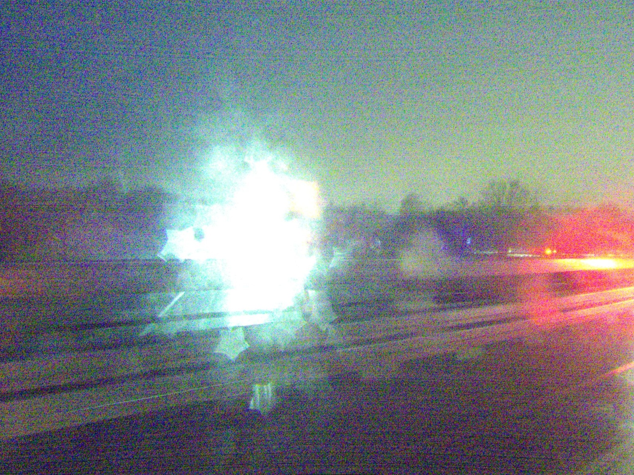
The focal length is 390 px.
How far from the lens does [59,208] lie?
4141 cm

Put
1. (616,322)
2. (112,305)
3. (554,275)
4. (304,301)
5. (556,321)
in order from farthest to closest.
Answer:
(616,322), (554,275), (556,321), (304,301), (112,305)

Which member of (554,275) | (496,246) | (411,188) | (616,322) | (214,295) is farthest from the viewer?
(496,246)

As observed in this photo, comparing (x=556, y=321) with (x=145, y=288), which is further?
(x=556, y=321)

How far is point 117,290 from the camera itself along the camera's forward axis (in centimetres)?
243

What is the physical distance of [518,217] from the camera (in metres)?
40.1

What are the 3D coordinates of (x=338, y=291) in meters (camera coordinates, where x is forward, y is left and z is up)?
(3.20, -0.19, -0.43)

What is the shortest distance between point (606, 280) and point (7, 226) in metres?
40.6

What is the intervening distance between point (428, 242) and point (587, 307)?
3353mm

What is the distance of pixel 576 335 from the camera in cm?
589

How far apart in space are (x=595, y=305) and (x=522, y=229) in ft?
128

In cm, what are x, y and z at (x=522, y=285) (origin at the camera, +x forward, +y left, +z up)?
(459, -250, -56)

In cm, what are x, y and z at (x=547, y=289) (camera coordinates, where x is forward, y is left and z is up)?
(691, -425, -91)

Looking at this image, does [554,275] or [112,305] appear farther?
[554,275]

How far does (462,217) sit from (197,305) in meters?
47.5

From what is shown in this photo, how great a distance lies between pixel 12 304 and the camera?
86.9 inches

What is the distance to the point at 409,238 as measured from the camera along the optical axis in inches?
137

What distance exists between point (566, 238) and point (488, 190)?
1081cm

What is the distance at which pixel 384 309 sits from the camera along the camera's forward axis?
11.9 feet

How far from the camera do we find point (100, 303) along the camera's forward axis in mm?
2386

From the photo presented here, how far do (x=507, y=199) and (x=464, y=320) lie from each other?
42288 mm

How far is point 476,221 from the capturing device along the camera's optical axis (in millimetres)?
45896

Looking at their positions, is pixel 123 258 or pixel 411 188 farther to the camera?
pixel 123 258
